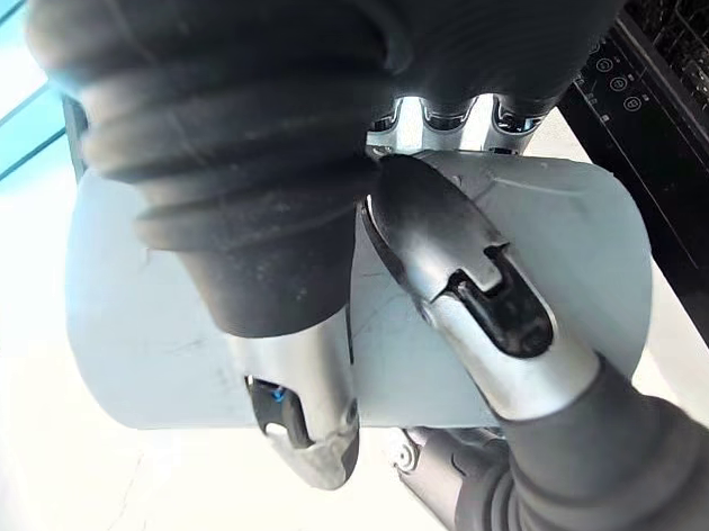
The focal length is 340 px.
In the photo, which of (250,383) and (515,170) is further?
(515,170)

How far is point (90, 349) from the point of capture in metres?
0.087

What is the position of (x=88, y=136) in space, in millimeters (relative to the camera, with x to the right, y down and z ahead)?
(-40, -19, 50)

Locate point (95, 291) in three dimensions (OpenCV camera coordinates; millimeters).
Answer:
(-67, 7, 86)

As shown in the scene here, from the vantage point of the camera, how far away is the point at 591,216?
8.9 centimetres

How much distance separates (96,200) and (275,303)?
67 mm

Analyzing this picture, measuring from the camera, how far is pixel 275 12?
4.7 centimetres

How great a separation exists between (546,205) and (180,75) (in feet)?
0.280

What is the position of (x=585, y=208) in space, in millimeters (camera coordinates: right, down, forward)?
(60, -15, 90)

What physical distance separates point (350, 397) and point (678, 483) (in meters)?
0.072

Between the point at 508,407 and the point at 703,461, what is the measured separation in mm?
42

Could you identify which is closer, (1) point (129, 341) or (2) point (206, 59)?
(2) point (206, 59)

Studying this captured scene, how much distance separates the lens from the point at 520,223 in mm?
87

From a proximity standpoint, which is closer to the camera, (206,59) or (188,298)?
(206,59)

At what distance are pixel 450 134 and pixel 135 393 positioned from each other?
127 millimetres

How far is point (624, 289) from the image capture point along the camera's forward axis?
8.6cm

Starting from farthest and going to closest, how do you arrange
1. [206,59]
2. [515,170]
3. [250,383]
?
[515,170], [250,383], [206,59]

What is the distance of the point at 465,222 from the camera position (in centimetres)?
7.1

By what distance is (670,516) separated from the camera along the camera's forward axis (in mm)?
70

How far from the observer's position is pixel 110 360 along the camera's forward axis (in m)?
0.086

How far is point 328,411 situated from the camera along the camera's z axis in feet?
0.222

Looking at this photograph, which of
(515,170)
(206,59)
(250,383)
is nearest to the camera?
(206,59)

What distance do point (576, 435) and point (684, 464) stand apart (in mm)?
24
